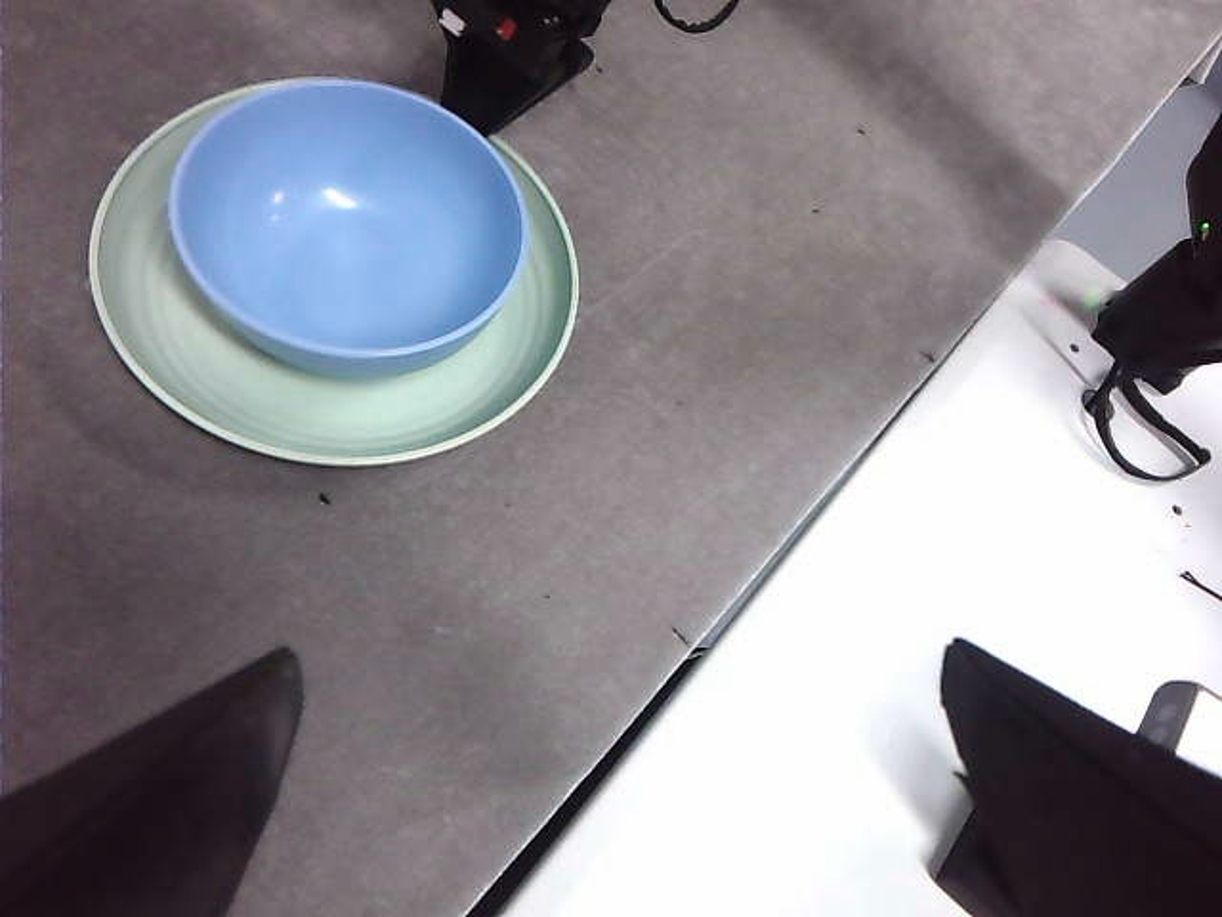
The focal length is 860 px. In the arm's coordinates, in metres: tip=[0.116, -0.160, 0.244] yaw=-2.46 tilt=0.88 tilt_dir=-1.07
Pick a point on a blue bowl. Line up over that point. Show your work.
Blue bowl: pixel (350, 224)
Where the gripper would land: (493, 836)
Offset right in the picture: about -0.086 m
Offset up in the picture: about 0.258 m
Picture right, in the arm's axes = (cos(yaw), sin(yaw)) = (cos(-2.46), sin(-2.46)) = (-0.777, -0.630)
Picture up, in the arm's axes = (-sin(yaw), cos(yaw)) = (0.630, -0.777)
Move = offset right * picture right + offset up * picture up = -0.086 * (-0.777, -0.630) + 0.258 * (0.630, -0.777) = (0.229, -0.146) m
New position = tip + move = (0.116, -0.160) + (0.229, -0.146) = (0.345, -0.306) m
Distance to move = sqrt(0.229^2 + (-0.146)^2) = 0.272 m
Lined up already (within 0.02 m)? 0.272 >= 0.02, so no
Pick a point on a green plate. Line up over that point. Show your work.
Green plate: pixel (264, 405)
Where the gripper would land: (493, 836)
Offset right in the picture: about -0.106 m
Offset up in the picture: about 0.160 m
Picture right, in the arm's axes = (cos(yaw), sin(yaw)) = (cos(-2.46), sin(-2.46)) = (-0.777, -0.630)
Picture up, in the arm's axes = (-sin(yaw), cos(yaw)) = (0.630, -0.777)
Move = offset right * picture right + offset up * picture up = -0.106 * (-0.777, -0.630) + 0.160 * (0.630, -0.777) = (0.183, -0.058) m
New position = tip + move = (0.116, -0.160) + (0.183, -0.058) = (0.299, -0.218) m
Distance to move = sqrt(0.183^2 + (-0.058)^2) = 0.192 m
Lined up already (within 0.02 m)? 0.192 >= 0.02, so no
